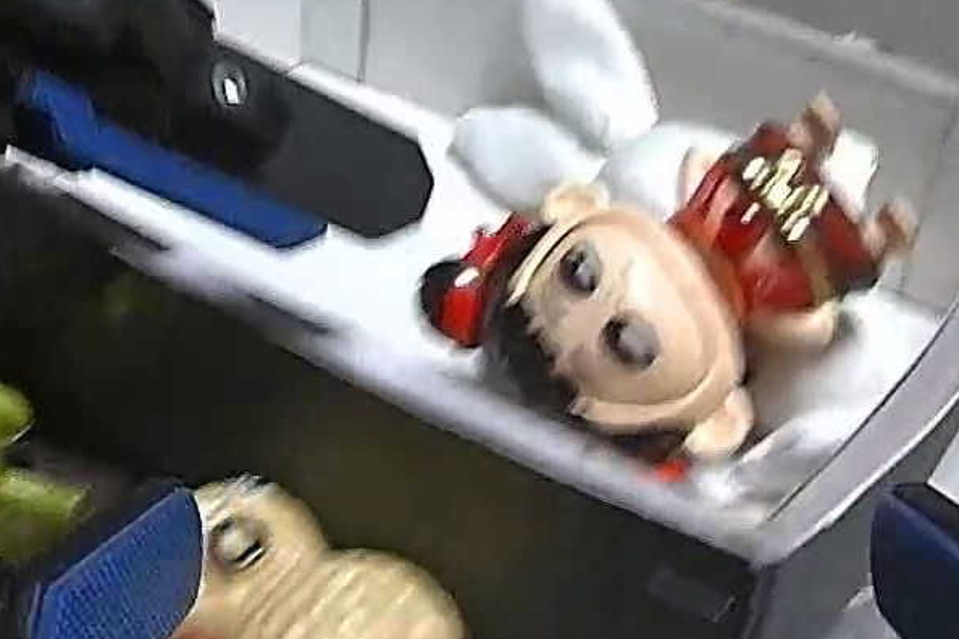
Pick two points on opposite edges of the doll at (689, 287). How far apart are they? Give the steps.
Physical size ≈ 7.5 cm
Edge pixels: (529, 398), (832, 190)
Size in the image = √((832 - 529)² + (398 - 190)²) = 368 px
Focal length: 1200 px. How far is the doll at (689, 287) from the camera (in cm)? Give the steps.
Depth = focal length × physical size / size in the image = 1200 × 7.5 / 368 = 24.5 cm
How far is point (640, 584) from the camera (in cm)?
17.5
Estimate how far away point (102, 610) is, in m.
0.100
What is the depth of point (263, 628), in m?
0.184
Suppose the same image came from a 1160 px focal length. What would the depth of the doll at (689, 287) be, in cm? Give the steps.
Depth = focal length × physical size / size in the image = 1160 × 7.5 / 368 = 23.6 cm
